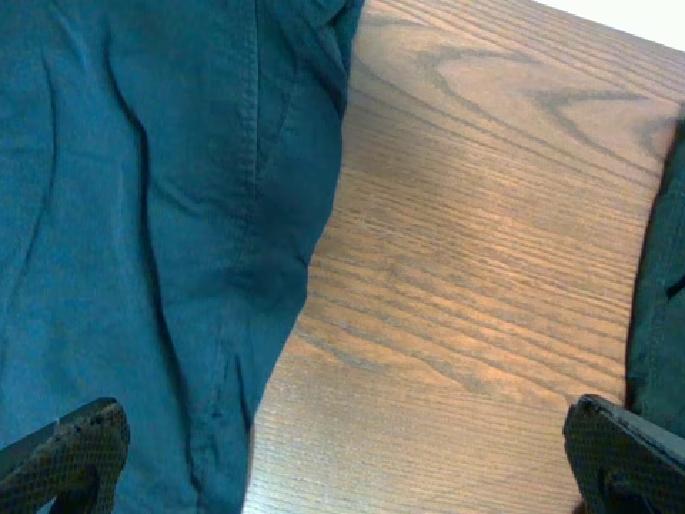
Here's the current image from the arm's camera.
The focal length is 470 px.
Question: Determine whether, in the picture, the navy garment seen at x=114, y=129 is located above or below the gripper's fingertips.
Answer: Above.

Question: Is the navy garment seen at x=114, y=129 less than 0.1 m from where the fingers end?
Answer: Nope.

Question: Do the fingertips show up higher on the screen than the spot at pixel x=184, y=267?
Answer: Nope.

